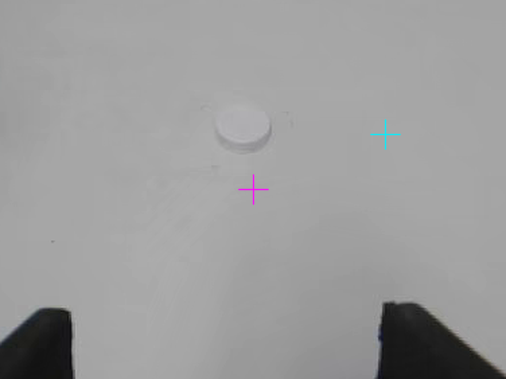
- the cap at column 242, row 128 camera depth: 46.6 cm
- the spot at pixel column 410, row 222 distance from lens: 43.5 cm
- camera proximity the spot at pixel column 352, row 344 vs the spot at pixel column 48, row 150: the spot at pixel column 352, row 344
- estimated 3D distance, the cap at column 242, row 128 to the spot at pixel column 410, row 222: 13.2 cm
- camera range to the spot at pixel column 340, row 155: 47.0 cm
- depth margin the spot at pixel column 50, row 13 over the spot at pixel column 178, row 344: 17.8 cm
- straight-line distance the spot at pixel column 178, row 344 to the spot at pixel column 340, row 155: 18.3 cm
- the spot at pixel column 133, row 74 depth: 51.0 cm
